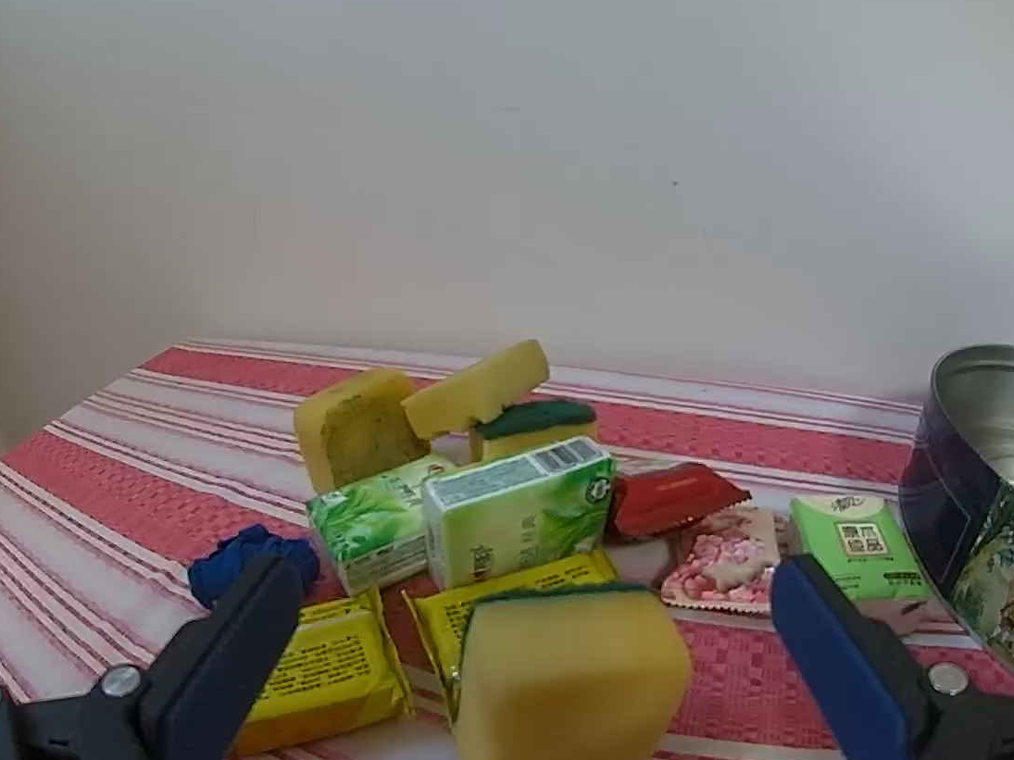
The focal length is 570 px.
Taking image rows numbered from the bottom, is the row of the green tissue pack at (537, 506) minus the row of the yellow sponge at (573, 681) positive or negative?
positive
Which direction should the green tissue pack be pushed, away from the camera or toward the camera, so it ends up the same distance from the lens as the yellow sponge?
toward the camera
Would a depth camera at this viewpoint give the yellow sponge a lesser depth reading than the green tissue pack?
yes
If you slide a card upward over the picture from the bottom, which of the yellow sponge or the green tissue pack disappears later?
the green tissue pack
